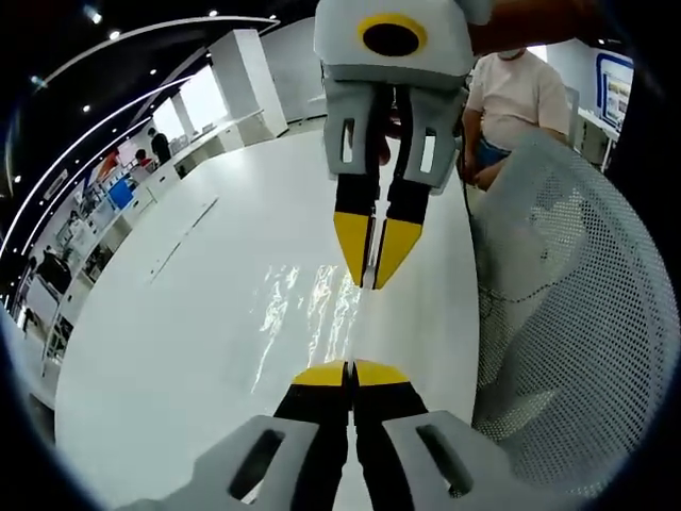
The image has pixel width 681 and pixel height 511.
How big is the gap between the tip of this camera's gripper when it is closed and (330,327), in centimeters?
11.0

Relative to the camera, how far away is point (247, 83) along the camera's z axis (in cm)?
312.6

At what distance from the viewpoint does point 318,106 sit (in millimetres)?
4252

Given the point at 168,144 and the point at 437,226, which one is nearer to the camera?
the point at 437,226

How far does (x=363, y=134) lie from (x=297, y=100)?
18.178 feet

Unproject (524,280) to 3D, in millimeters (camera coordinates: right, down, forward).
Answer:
(183, 23, 181)

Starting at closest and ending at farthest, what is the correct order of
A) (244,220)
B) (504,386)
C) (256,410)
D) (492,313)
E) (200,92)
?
(504,386) → (256,410) → (492,313) → (244,220) → (200,92)

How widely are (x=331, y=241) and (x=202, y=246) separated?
29.1cm

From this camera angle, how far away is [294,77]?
376.3 cm

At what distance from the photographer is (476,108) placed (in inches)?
27.48

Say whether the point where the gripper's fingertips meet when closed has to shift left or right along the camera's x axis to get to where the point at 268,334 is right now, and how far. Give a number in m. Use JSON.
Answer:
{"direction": "left", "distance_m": 0.088}

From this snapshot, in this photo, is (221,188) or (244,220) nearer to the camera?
(244,220)

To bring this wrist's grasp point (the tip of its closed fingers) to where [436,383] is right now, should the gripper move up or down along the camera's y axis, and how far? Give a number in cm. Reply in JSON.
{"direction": "down", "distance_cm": 6.1}

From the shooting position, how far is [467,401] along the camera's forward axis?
14.7 cm

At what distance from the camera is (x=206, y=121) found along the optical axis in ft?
13.561

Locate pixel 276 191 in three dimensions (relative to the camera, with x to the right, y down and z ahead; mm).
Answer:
(-163, -153, 484)

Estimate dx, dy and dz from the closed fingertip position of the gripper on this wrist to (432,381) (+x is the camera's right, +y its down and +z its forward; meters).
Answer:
(0.078, 0.060, 0.046)

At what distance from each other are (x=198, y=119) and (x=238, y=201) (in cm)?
616.8

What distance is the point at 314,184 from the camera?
0.459m

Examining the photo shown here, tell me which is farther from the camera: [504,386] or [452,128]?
[504,386]

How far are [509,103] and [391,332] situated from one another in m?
0.925

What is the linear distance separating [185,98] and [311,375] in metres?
6.990

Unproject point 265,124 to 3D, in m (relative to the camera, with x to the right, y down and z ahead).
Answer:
(-1.630, -2.662, 3.709)

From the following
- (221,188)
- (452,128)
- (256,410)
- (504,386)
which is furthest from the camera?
(221,188)

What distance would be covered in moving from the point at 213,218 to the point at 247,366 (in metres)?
0.405

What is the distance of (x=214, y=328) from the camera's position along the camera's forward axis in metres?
0.256

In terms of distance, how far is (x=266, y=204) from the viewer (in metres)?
0.446
